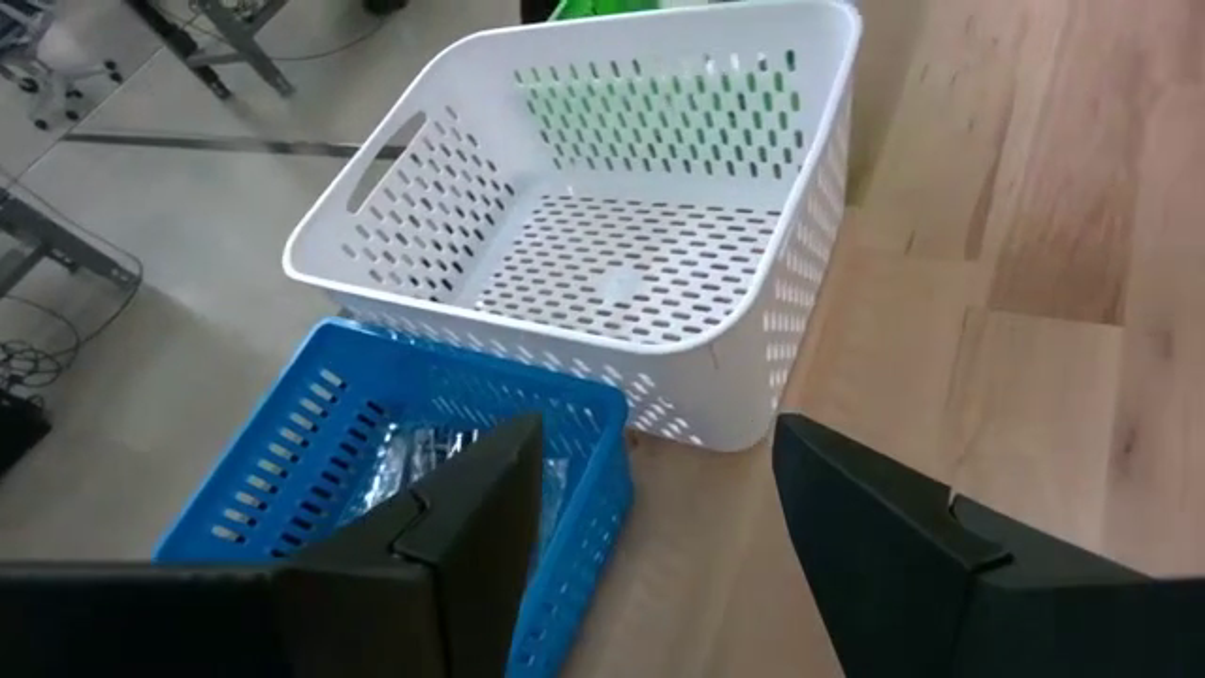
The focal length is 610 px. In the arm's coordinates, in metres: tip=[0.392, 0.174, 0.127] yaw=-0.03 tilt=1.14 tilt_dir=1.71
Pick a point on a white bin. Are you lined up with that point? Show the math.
White bin: at (588, 236)
Going straight down, the gripper lands at: (763, 637)
Offset right in the image ≈ -0.050 m
Offset up in the image ≈ 0.187 m
Image right, in the arm's axes = (cos(yaw), sin(yaw)) = (cos(-0.03), sin(-0.03)) = (1.000, -0.030)
Image up, in the arm's axes = (-sin(yaw), cos(yaw)) = (0.030, 1.000)
Move = offset right × image right + offset up × image up = -0.050 × (1.000, -0.030) + 0.187 × (0.030, 1.000) = (-0.044, 0.189) m
Goal = tip + move = (0.392, 0.174) + (-0.044, 0.189) = (0.348, 0.363) m
Length of the move = √((-0.044)² + 0.189²) = 0.194 m
Lined up (within 0.02 m)? 0.194 ≥ 0.02, so no
